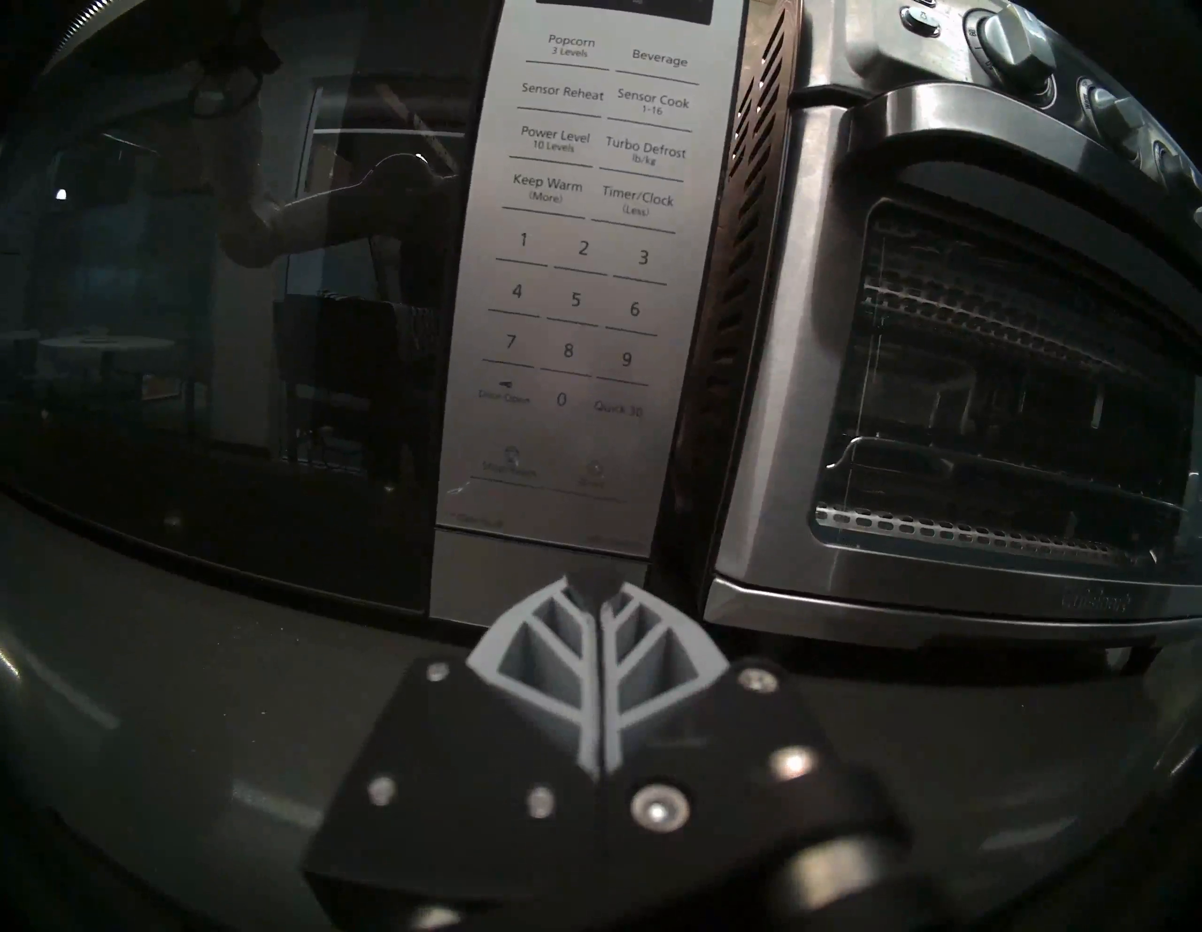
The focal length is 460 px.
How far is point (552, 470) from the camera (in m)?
0.17
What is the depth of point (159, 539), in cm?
18.6
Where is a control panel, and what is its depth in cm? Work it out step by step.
Position in the image: (573, 259)
Endpoints: (463, 243), (700, 282)
Apparent size = sqrt((700 - 463)^2 + (282 - 243)^2) = 240 px
Physical size ≈ 8.3 cm
Distance from the camera = focal length * physical size / apparent size = 460 * 8.3 / 240 = 15.9 cm
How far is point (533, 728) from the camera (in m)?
0.06
